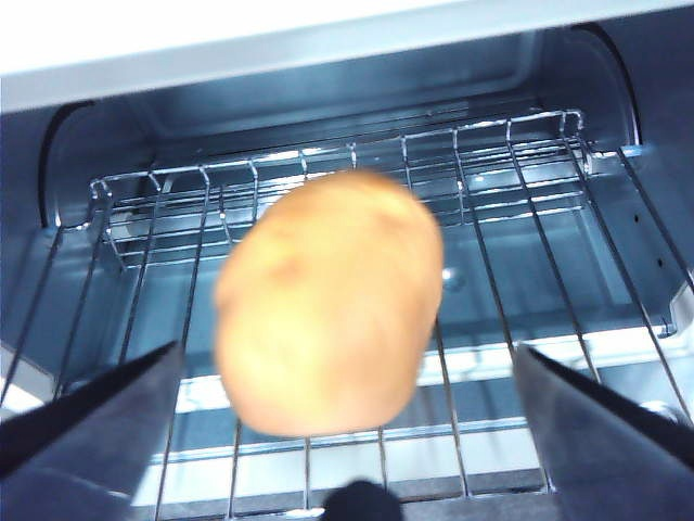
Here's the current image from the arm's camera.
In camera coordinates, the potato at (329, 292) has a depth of 12.2 centimetres.
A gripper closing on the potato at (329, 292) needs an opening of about 6.3 centimetres.
